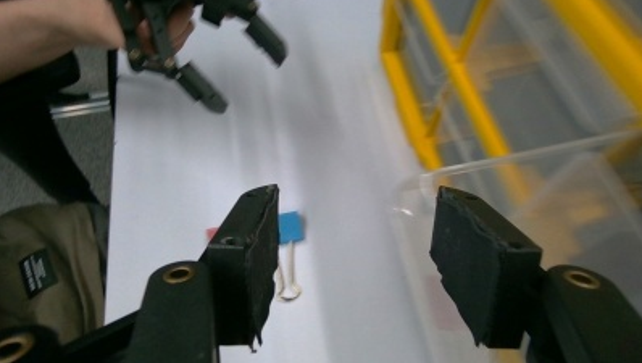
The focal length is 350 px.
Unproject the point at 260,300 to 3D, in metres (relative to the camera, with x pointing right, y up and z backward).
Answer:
(-0.013, -0.026, -0.075)

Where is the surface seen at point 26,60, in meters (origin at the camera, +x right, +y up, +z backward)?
(-0.279, 0.115, -0.332)

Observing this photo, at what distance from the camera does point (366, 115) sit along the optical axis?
1.281 feet

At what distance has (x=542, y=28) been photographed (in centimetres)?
16.7

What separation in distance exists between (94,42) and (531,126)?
350mm

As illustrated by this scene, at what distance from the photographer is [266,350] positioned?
0.278 meters

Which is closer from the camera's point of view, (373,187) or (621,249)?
(621,249)

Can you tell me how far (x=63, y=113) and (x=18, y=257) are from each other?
102.7 centimetres

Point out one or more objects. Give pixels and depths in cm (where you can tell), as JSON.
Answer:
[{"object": "clear drawer", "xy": [546, 202]}, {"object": "organizer", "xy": [415, 112], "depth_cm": 36.0}]

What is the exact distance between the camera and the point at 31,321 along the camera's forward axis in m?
0.336

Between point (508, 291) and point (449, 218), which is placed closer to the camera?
point (508, 291)

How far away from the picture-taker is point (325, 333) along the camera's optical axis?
0.931ft

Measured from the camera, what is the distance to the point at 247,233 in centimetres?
7.1

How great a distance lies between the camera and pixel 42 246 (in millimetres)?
382

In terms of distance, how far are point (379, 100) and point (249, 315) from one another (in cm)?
36.0

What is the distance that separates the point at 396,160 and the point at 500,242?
0.984 ft

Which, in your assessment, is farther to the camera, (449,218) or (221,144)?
(221,144)

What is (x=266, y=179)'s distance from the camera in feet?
1.156
